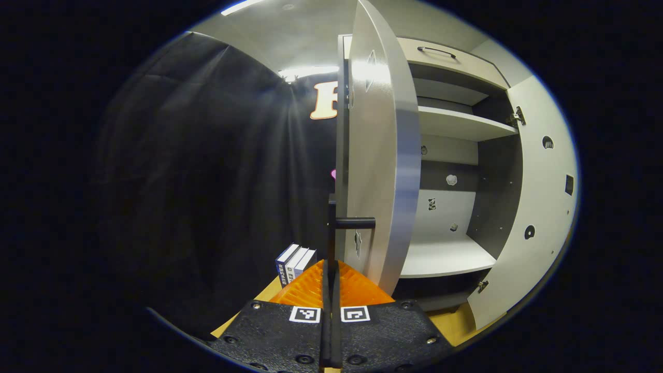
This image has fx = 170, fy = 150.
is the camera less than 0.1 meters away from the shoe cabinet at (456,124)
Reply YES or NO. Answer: NO
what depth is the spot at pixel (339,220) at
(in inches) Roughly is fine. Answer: about 5 inches
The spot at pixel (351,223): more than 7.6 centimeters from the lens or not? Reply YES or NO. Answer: YES
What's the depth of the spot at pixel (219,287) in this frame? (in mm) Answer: about 583 millimeters
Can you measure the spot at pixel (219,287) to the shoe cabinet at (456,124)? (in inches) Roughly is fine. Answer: about 48 inches
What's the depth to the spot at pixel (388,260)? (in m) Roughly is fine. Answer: about 0.10 meters
